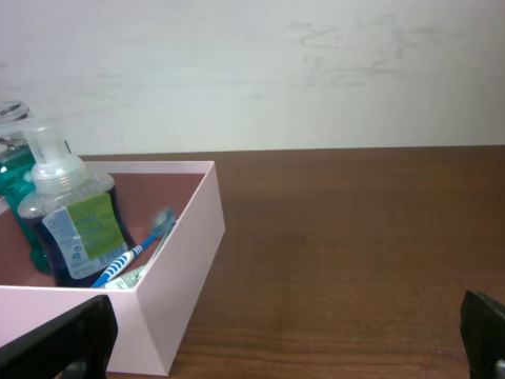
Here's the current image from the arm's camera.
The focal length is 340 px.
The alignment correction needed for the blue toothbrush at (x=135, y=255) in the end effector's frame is 15.5cm to the left and 14.5cm down.
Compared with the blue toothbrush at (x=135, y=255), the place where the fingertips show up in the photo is lower.
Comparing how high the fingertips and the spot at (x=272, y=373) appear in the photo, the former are higher.
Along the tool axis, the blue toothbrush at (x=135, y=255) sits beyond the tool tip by 22.8cm.
